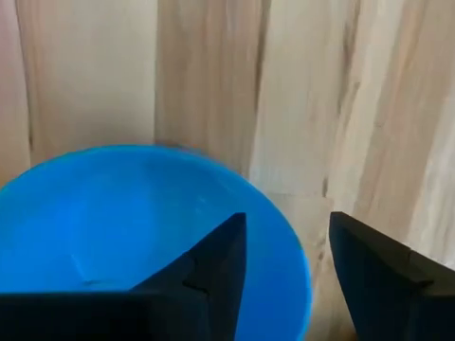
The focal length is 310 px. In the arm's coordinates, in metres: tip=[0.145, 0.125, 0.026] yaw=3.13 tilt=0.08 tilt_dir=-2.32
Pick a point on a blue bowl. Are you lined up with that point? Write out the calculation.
Blue bowl: pixel (83, 226)
Where the gripper would land: (281, 180)
Gap right in the image ≈ -0.088 m
Gap up in the image ≈ -0.012 m
Image right, in the arm's axes = (cos(yaw), sin(yaw)) = (cos(3.13), sin(3.13)) = (-1.000, 0.012)
Image up, in the arm's axes = (-sin(yaw), cos(yaw)) = (-0.012, -1.000)
Move = gap right · image right + gap up · image up = -0.088 · (-1.000, 0.012) + (-0.012) · (-0.012, -1.000) = (0.088, 0.011) m
Goal = tip + move = (0.145, 0.125) + (0.088, 0.011) = (0.233, 0.136) m
Length of the move = √(0.088² + 0.011²) = 0.089 m
Lined up (within 0.02 m)? 0.089 ≥ 0.02, so no
